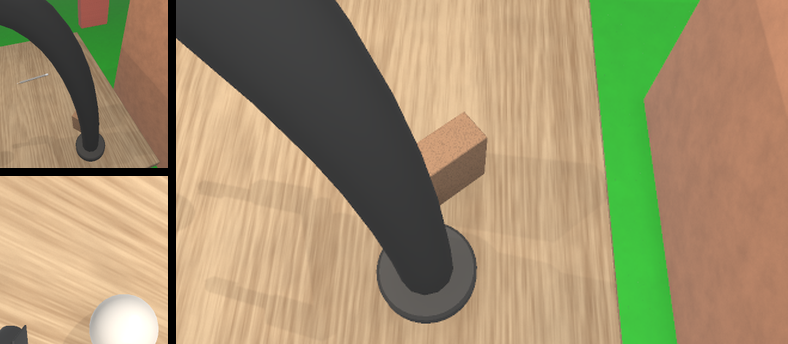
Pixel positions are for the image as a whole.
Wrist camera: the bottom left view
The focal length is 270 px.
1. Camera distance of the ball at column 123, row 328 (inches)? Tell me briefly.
In this image, the depth of the ball at column 123, row 328 is roughly 5.5 inches.
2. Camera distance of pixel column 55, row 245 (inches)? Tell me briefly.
In this image, the depth of pixel column 55, row 245 is roughly 6.9 inches.
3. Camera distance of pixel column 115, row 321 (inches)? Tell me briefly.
In this image, the depth of pixel column 115, row 321 is roughly 5.6 inches.
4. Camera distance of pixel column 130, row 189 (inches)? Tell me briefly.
In this image, the depth of pixel column 130, row 189 is roughly 6.9 inches.
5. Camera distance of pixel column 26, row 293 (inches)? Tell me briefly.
In this image, the depth of pixel column 26, row 293 is roughly 7.0 inches.
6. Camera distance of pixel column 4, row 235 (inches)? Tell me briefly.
In this image, the depth of pixel column 4, row 235 is roughly 6.9 inches.
